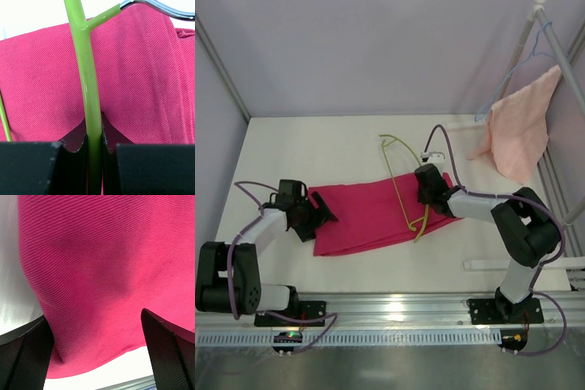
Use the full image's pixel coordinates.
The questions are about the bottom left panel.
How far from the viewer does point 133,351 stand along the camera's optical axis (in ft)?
0.891

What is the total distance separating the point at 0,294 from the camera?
0.117 metres

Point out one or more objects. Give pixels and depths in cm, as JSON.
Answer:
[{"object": "bright pink trousers", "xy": [114, 268], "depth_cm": 12.4}]

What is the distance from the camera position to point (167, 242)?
0.437ft

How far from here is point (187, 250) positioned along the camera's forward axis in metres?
0.151

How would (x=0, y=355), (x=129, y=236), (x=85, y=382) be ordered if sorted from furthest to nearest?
(x=85, y=382)
(x=129, y=236)
(x=0, y=355)

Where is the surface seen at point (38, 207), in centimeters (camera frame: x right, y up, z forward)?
(-2.9, 4.2, 7.9)

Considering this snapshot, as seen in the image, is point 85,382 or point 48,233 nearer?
point 48,233

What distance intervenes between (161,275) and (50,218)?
117mm

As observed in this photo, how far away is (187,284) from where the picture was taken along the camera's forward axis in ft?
0.619

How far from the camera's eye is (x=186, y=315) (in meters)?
0.241

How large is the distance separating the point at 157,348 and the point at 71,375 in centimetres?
11.2

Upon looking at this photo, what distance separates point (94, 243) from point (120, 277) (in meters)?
0.042

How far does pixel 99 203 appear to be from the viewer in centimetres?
8.9

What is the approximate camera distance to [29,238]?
85mm

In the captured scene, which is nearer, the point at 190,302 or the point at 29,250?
the point at 29,250

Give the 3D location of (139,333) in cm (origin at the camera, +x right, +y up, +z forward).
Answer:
(5.6, -5.4, 20.9)
